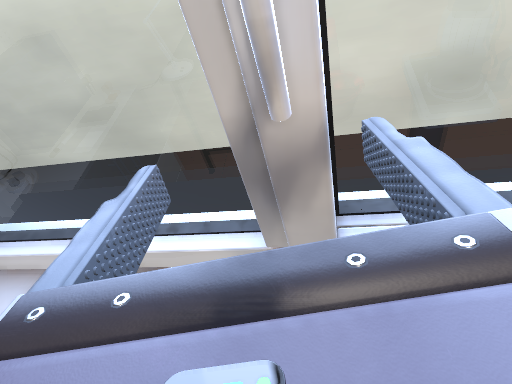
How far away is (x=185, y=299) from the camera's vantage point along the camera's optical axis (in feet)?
0.23

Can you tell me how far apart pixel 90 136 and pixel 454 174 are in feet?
9.62

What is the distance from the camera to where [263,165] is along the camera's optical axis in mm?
362

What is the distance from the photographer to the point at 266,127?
0.30 metres

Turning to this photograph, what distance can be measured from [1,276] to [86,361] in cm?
73.9

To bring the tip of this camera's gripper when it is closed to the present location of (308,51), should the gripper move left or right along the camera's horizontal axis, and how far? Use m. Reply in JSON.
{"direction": "right", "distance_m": 0.035}

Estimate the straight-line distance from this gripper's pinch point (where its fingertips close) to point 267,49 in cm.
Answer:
6.5

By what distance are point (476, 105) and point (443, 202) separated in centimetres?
247.1

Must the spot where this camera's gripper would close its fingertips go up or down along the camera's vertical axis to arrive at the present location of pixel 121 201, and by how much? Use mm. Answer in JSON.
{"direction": "down", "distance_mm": 20}

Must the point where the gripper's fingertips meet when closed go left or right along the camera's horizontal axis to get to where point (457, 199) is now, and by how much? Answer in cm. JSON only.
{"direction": "right", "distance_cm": 5.4}

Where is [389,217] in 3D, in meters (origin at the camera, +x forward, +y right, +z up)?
(0.417, 0.164, -0.031)

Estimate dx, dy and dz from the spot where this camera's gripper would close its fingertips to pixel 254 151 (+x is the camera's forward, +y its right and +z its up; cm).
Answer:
(16.3, -0.4, 2.6)

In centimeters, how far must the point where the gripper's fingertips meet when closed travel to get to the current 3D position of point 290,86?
10.6

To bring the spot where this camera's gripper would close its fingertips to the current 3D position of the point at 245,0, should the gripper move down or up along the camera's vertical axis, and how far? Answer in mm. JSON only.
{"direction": "up", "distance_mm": 82}

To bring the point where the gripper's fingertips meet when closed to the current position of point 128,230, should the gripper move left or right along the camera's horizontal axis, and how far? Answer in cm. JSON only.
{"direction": "left", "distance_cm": 5.5}

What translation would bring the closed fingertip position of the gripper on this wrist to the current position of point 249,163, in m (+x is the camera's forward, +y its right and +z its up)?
(0.177, -0.009, 0.015)

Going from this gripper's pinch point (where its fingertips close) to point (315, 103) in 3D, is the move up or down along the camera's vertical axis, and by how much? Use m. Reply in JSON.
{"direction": "up", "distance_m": 0.055}

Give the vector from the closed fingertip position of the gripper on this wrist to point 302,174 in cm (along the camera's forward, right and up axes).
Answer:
(15.0, 4.4, 0.1)

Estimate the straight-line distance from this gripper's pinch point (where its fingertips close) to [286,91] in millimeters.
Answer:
62

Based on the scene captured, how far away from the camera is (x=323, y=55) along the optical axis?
279 mm
